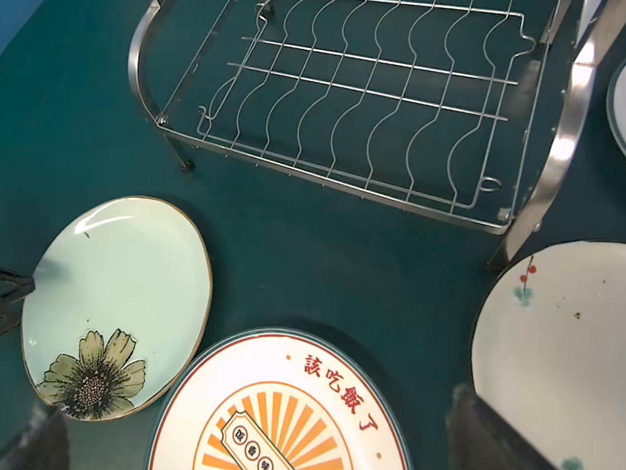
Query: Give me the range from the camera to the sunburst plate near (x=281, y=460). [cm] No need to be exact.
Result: 33 cm.
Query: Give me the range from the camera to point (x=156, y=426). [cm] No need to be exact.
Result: 34 cm.
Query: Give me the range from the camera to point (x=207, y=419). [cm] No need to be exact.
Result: 34 cm.
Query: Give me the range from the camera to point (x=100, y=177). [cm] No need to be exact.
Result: 45 cm.
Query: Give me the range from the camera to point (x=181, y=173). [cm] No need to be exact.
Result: 44 cm.
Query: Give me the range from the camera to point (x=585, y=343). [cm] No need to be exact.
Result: 34 cm.
